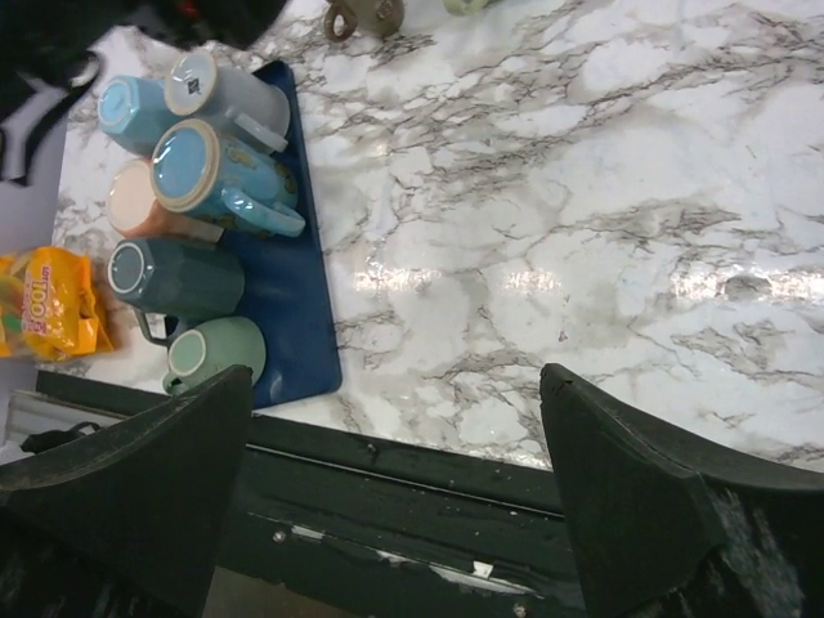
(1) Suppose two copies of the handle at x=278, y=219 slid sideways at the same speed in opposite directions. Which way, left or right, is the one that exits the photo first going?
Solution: left
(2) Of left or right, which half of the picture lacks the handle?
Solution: right
